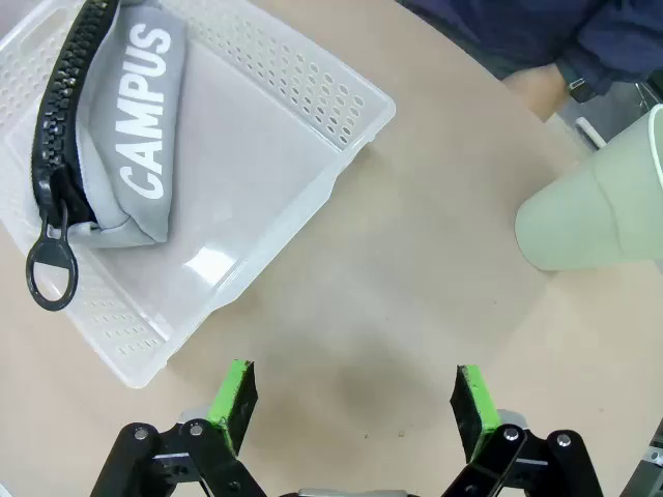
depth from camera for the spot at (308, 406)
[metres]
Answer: 0.237 metres.
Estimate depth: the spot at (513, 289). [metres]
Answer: Estimated at 0.243 metres.
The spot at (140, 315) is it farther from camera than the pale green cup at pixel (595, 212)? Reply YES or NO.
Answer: YES.
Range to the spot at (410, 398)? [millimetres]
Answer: It's 236 millimetres away.
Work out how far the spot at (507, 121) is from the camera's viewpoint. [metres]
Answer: The camera is 0.266 metres from the spot at (507, 121).
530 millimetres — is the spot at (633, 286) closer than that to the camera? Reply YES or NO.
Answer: YES.
